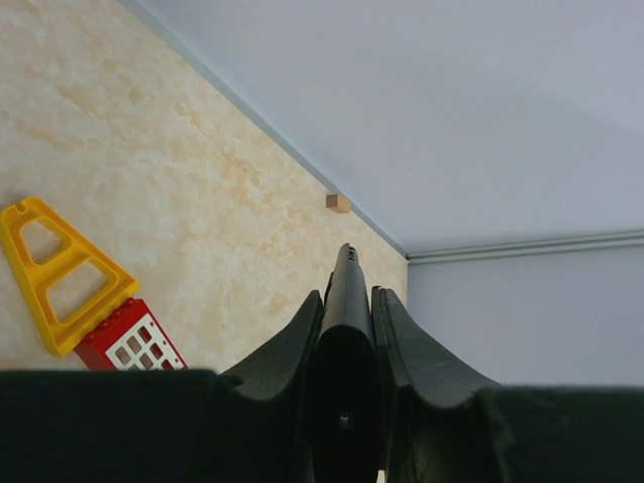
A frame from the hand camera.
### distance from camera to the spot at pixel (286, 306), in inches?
I'd say 27.0 in.

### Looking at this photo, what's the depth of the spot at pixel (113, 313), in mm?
Approximately 419 mm.

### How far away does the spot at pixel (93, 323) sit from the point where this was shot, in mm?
About 408 mm.

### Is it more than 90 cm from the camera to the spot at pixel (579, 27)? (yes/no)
no

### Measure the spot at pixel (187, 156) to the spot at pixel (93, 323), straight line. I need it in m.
approx 0.231 m

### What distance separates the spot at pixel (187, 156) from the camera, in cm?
Approximately 54.7 cm.

